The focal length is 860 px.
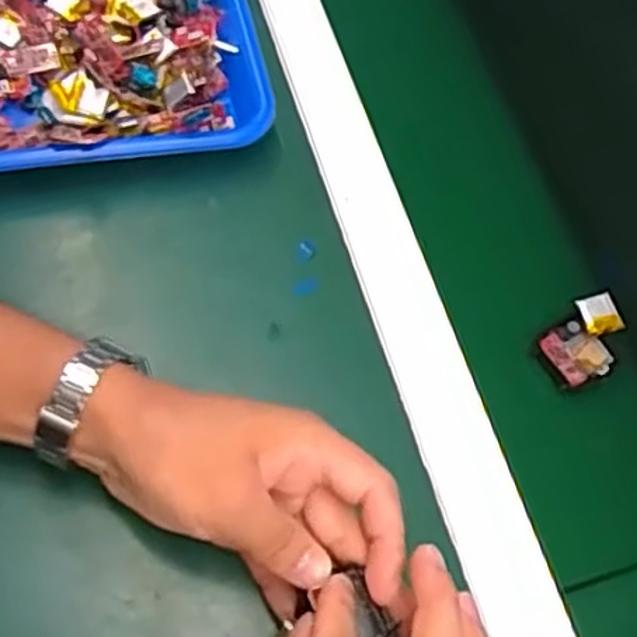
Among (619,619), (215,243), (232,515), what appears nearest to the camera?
(232,515)

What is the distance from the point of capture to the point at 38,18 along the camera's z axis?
48.1cm

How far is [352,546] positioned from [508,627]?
0.326 ft

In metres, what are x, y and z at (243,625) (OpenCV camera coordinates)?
(-0.033, 0.131, 0.391)

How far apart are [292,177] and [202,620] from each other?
0.238m

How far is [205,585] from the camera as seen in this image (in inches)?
15.63

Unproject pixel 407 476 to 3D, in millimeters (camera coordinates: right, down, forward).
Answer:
(44, 77, 438)

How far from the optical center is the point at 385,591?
1.134ft

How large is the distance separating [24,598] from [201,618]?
0.251ft

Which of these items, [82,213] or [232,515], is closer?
[232,515]

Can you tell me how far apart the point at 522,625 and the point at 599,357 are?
0.148 meters

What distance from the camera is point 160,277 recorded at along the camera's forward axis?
0.462 m

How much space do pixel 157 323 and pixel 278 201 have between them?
9.8 centimetres

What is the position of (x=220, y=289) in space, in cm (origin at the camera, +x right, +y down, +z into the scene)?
(-5.3, -1.6, 46.5)

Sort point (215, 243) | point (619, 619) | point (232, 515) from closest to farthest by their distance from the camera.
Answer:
point (232, 515)
point (619, 619)
point (215, 243)

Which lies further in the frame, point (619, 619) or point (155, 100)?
point (155, 100)

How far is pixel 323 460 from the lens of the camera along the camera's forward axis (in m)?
0.358

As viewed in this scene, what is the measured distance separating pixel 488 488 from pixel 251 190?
0.672 feet

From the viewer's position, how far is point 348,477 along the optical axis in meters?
0.357

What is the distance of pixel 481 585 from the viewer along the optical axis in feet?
1.368

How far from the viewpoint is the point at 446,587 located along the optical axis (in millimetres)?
329

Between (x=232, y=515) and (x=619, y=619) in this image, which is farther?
(x=619, y=619)

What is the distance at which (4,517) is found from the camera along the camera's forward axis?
392 millimetres
